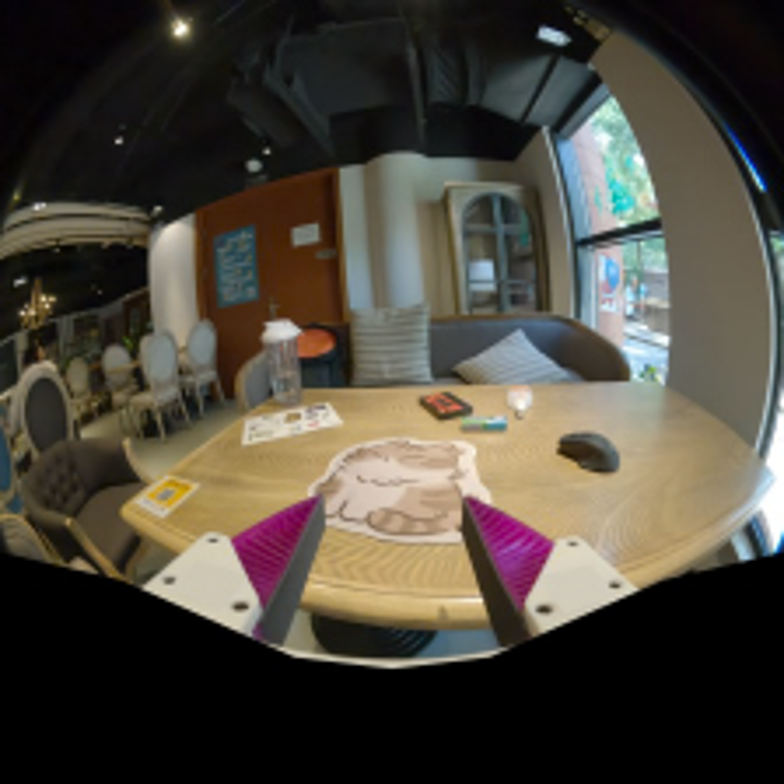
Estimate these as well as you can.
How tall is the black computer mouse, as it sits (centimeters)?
3.2 centimetres
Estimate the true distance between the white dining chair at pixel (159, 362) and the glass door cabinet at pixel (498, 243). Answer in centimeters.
313.8 centimetres
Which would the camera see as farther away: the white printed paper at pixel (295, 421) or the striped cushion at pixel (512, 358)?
the striped cushion
